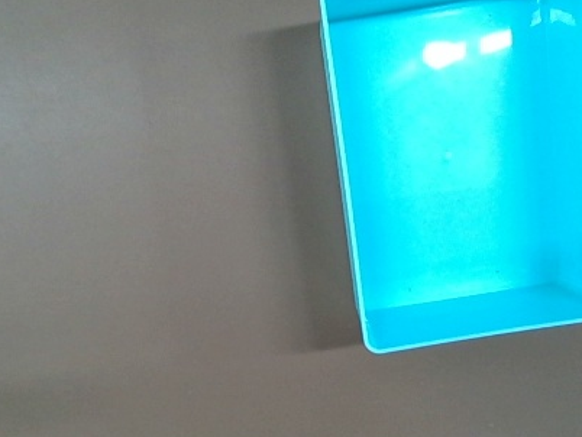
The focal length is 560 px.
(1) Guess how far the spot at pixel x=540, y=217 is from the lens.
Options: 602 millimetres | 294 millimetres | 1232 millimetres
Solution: 602 millimetres
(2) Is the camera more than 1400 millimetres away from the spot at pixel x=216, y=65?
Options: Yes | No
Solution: No
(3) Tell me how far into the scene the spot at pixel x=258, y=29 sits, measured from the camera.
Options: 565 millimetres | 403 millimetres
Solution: 565 millimetres
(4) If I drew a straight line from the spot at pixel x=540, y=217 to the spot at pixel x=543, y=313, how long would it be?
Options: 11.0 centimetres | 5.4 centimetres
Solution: 11.0 centimetres
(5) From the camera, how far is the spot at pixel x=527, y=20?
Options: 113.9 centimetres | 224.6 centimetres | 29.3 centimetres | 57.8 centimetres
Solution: 57.8 centimetres
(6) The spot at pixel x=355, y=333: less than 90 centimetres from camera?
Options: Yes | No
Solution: Yes
